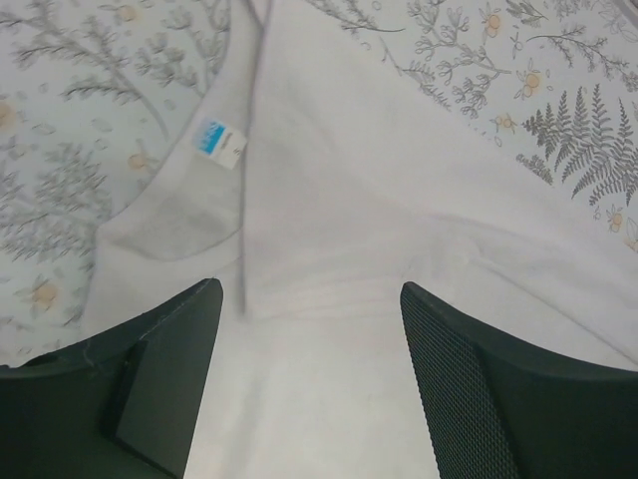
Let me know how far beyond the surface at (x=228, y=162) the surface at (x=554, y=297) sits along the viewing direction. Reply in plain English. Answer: In this image, the surface at (x=554, y=297) is behind the surface at (x=228, y=162) by roughly 8.4cm.
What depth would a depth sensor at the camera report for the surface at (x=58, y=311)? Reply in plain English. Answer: From the lens, the surface at (x=58, y=311) is about 23.8cm away.
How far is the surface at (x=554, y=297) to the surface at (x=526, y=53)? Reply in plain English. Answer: The distance separating the surface at (x=554, y=297) and the surface at (x=526, y=53) is roughly 21.0cm.
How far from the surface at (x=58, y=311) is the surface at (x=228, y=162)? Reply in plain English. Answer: The vector from the surface at (x=228, y=162) to the surface at (x=58, y=311) has a length of 14.1cm.
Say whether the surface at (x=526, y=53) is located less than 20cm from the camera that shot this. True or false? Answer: false
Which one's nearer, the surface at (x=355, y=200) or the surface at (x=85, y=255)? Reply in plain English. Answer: Between the surface at (x=355, y=200) and the surface at (x=85, y=255), the lens is nearest to the surface at (x=85, y=255).
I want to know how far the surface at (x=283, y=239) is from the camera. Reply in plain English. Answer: The scene depth at the surface at (x=283, y=239) is 27.3cm.
